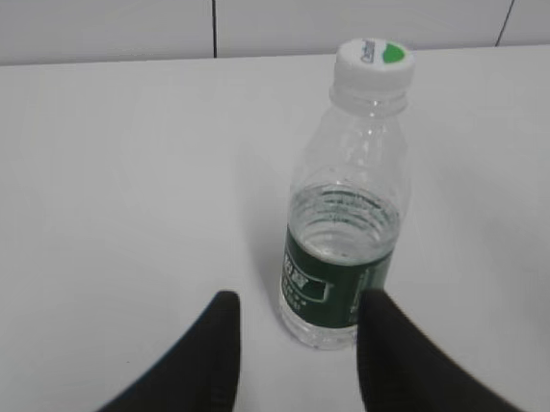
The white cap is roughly 3.0cm across.
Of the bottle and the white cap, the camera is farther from the bottle.
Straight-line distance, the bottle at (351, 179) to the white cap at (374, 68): 5.3cm.
